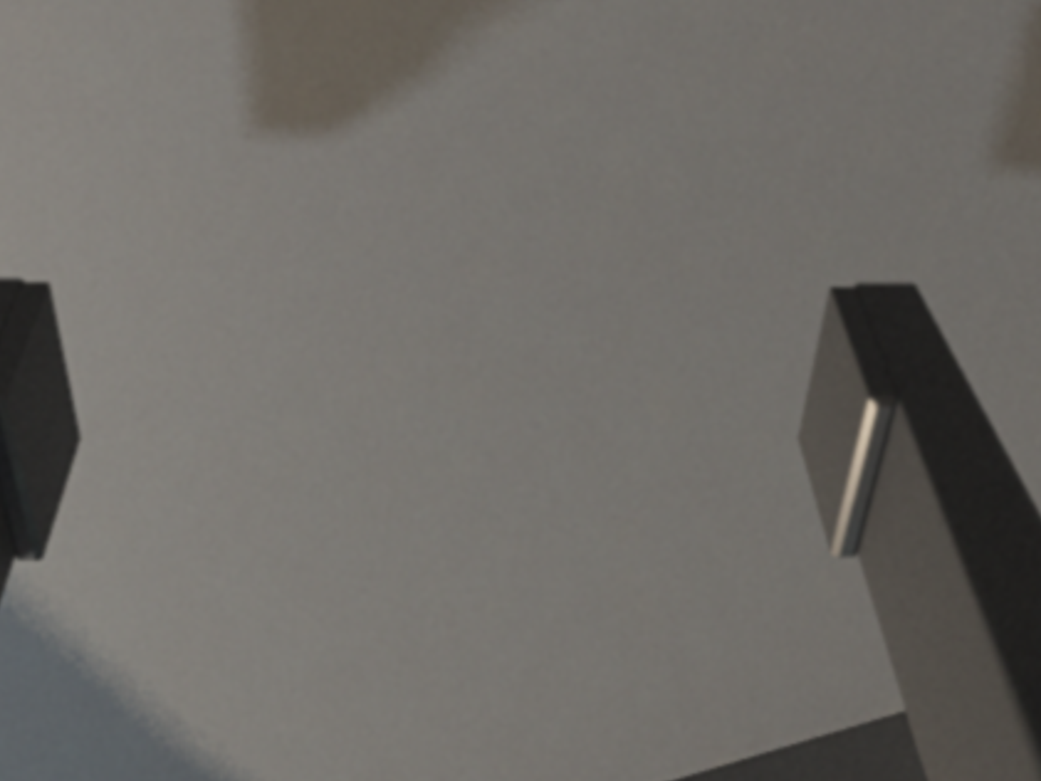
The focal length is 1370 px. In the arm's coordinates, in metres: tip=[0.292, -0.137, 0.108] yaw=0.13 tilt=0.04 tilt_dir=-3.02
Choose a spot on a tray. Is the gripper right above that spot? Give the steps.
Tray: at (522, 142)
Going straight down, the gripper lands at: (455, 198)
Offset right in the picture ≈ 0.007 m
Offset up in the picture ≈ 0.006 m
Picture right, in the arm's axes = (cos(yaw), sin(yaw)) = (cos(0.13), sin(0.13)) = (0.992, 0.130)
Picture up, in the arm's axes = (-sin(yaw), cos(yaw)) = (-0.130, 0.992)
Move = offset right × picture right + offset up × picture up = 0.007 × (0.992, 0.130) + 0.006 × (-0.130, 0.992) = (0.006, 0.007) m
Goal = tip + move = (0.292, -0.137) + (0.006, 0.007) = (0.298, -0.130) m
Distance to move = √(0.006² + 0.007²) = 0.009 m
Lined up (within 0.02 m)? 0.009 < 0.02, so yes
